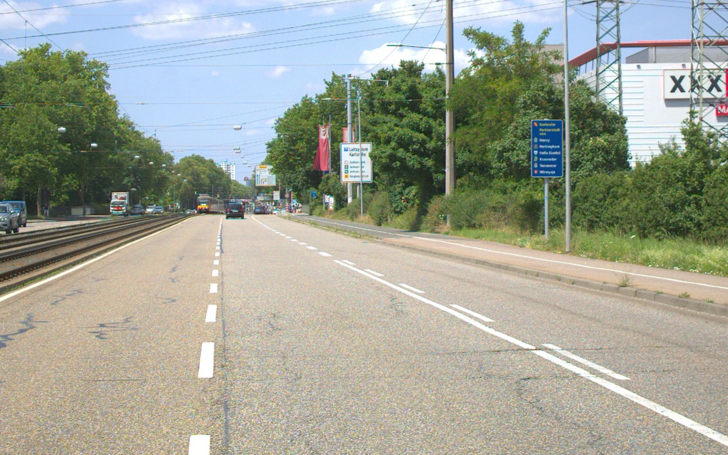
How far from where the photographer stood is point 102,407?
424 inches

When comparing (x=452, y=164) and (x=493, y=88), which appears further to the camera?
(x=452, y=164)

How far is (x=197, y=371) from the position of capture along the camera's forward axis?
13029mm

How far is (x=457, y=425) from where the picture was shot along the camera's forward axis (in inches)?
392

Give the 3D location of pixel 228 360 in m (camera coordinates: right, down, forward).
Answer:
(-1.29, 1.26, 13.94)

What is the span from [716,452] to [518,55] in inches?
2165

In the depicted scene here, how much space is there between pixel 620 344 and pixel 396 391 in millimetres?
4390

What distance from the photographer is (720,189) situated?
132 feet

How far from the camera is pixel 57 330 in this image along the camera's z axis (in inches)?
678

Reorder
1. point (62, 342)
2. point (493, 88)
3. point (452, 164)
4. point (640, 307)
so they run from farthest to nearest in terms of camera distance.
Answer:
point (452, 164) → point (493, 88) → point (640, 307) → point (62, 342)

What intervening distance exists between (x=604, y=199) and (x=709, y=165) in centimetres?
639

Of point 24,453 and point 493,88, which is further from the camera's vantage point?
point 493,88

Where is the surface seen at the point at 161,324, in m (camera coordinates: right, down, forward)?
(-2.50, 1.20, 18.11)

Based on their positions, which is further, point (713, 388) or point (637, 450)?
point (713, 388)

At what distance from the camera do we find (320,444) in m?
9.30

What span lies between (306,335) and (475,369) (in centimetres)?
383

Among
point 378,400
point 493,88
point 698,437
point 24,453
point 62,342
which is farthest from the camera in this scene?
point 493,88

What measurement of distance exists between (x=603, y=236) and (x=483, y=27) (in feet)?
82.5

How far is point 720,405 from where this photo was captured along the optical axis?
1098 cm

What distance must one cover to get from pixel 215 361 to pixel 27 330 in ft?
14.0

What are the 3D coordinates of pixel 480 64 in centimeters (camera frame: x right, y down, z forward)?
(495, -685, 6221)

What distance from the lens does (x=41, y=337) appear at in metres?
16.3

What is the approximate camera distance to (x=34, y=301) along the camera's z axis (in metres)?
22.2
